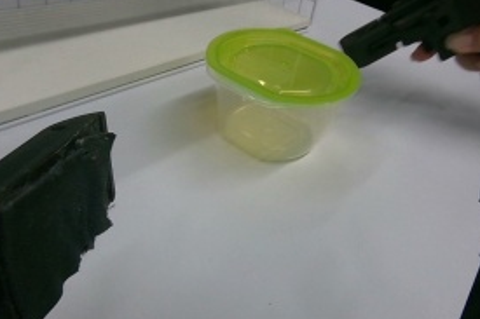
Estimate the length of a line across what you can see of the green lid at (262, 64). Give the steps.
Physical size: about 10.5 cm
Edges: (206, 60), (359, 72)
Apparent size = sqrt((359 - 206)^2 + (72 - 60)^2) = 153 px
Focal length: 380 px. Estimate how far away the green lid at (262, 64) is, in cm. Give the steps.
Distance from the camera = focal length * physical size / apparent size = 380 * 10.5 / 153 = 26.1 cm
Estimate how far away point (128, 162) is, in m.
0.24
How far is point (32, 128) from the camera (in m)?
0.25
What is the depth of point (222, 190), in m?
0.23
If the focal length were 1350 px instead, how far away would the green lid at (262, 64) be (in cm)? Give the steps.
Distance from the camera = focal length * physical size / apparent size = 1350 * 10.5 / 153 = 92.6 cm
